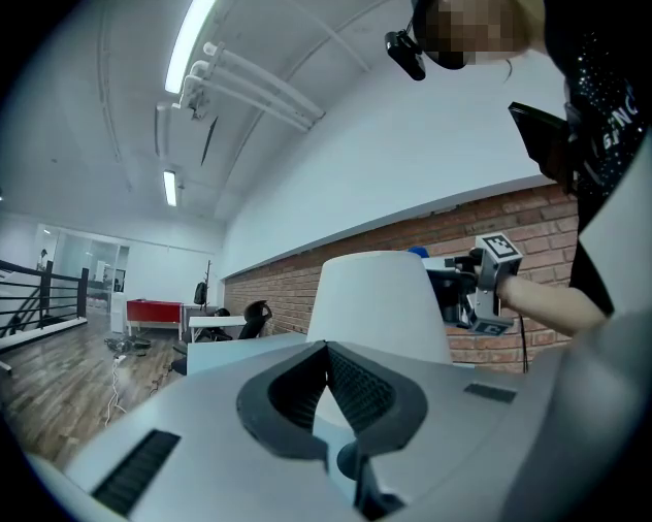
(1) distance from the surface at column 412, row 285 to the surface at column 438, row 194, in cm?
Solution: About 60.7 cm.
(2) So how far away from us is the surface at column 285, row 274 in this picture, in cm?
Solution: 152.3 cm from the camera.
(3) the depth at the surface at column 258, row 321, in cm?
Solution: Roughly 105.7 cm.
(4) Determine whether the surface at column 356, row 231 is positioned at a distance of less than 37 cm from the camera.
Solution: No
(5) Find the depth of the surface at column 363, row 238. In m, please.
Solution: Around 0.930 m.
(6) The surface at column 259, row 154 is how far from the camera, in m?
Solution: Somewhere near 2.036 m.
